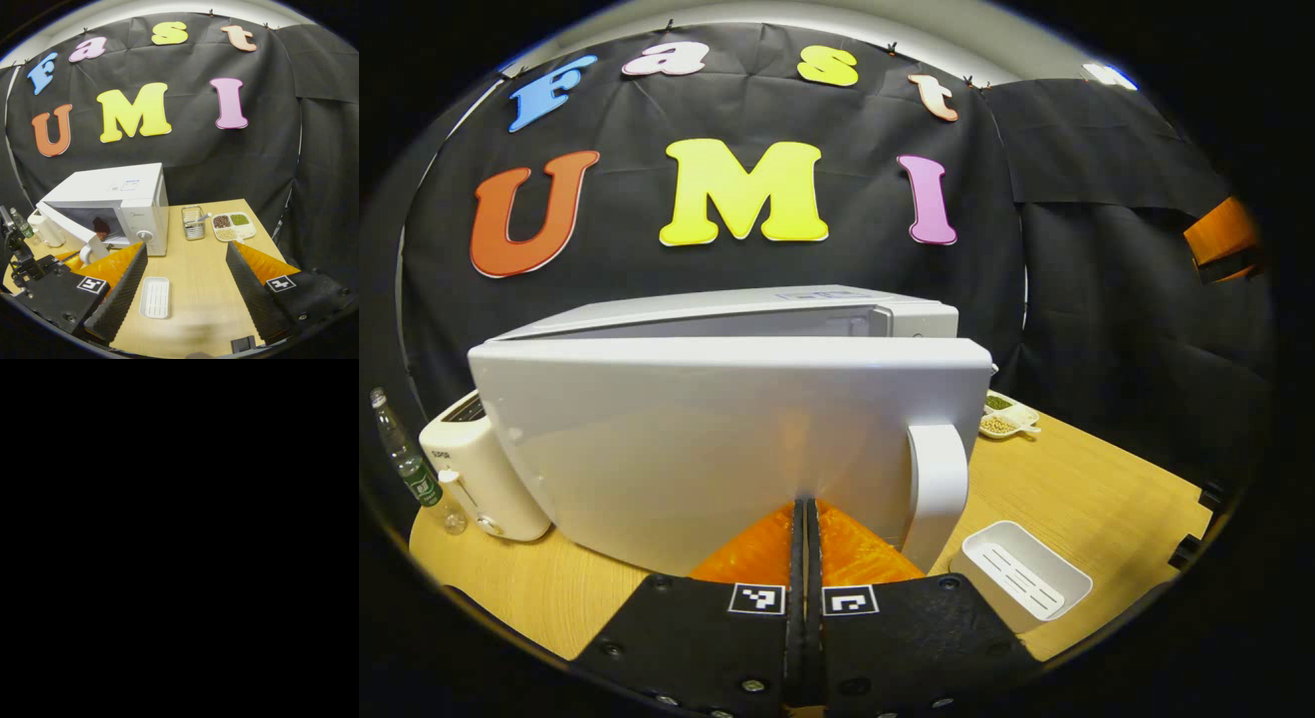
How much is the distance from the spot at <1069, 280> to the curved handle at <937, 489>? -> That's roughly 963 mm.
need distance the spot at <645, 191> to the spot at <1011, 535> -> Looks like 780 mm.
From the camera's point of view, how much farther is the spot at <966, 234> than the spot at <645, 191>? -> Approximately 313 mm.
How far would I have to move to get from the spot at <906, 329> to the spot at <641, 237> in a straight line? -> roughly 517 mm
